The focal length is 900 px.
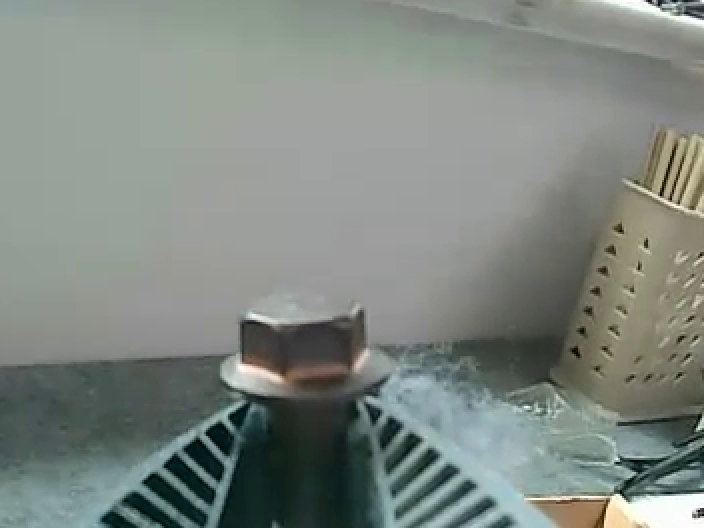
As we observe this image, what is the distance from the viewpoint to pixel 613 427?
63.7 centimetres

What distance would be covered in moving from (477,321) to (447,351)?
0.036 metres

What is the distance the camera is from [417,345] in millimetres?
666

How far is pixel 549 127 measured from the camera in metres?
0.640

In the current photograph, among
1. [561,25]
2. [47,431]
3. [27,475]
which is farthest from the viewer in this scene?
[561,25]

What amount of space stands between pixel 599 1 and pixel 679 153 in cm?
13.3

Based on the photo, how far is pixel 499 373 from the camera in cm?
66.1

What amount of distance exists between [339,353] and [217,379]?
449 mm

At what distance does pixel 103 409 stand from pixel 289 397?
0.407 meters

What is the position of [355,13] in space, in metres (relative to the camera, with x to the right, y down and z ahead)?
(0.002, -0.145, 0.525)

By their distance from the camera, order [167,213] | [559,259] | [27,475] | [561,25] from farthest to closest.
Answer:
[559,259], [561,25], [167,213], [27,475]

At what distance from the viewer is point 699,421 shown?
26.98 inches

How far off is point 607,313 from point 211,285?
0.288 metres

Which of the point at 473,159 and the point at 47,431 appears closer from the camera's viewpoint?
the point at 47,431

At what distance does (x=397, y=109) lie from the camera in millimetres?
568

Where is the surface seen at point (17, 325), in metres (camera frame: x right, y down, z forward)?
(-0.188, 0.034, 0.502)

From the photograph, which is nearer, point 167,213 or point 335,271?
point 167,213

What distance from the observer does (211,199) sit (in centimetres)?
52.9

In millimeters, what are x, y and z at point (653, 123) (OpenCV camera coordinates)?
(227, -106, 691)

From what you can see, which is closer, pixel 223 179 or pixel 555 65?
pixel 223 179

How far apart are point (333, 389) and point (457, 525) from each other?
0.093 feet

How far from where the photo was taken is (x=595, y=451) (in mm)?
580

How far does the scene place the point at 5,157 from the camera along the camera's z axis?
0.460m
